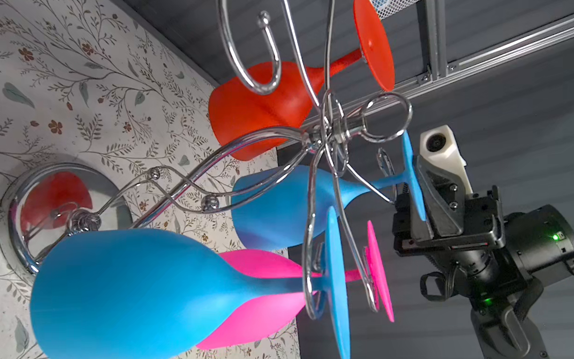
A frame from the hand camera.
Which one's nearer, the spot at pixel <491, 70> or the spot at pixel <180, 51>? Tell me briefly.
The spot at pixel <180, 51> is closer.
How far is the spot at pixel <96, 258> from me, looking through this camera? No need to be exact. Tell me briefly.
Around 6 inches.
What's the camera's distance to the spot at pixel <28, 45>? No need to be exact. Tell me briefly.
I'd say 14 inches.
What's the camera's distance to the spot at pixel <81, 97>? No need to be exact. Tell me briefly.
Maybe 16 inches.
